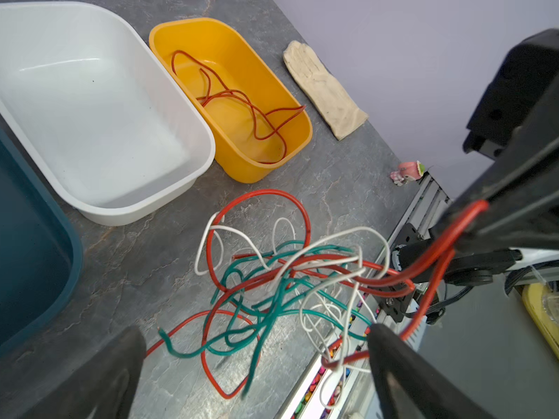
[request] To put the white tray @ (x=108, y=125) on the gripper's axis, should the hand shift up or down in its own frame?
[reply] Up
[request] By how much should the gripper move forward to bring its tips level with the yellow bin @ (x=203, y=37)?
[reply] 394 mm
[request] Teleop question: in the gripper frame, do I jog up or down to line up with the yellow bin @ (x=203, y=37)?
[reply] Up
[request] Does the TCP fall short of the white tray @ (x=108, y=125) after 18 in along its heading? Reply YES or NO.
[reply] NO
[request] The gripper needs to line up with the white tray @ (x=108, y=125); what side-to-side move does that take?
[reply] Left: 178 mm
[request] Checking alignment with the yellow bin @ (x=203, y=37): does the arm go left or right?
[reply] Left
